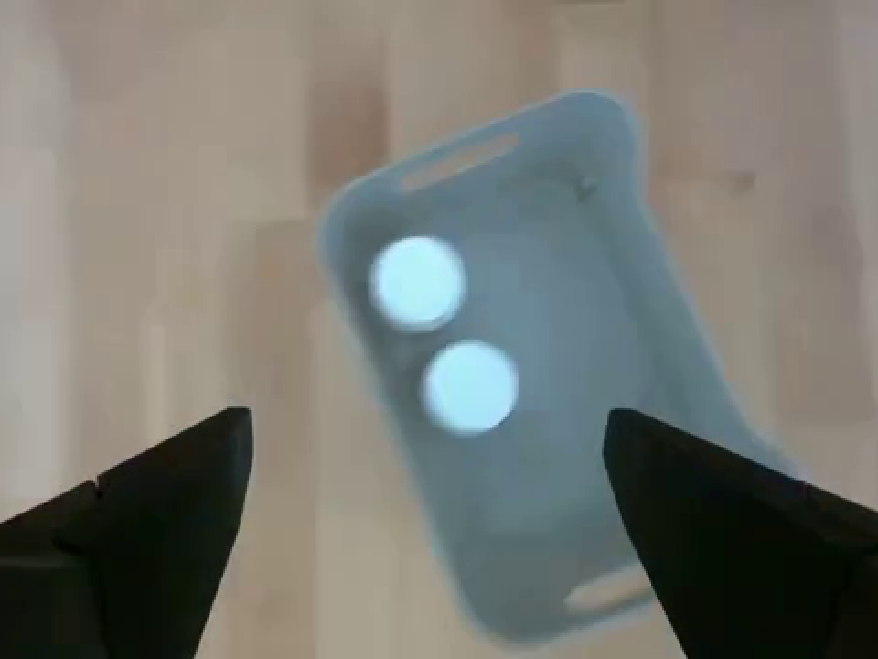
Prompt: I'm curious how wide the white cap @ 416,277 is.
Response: 3.9 centimeters

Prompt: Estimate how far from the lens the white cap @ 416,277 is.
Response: 23.9 centimeters

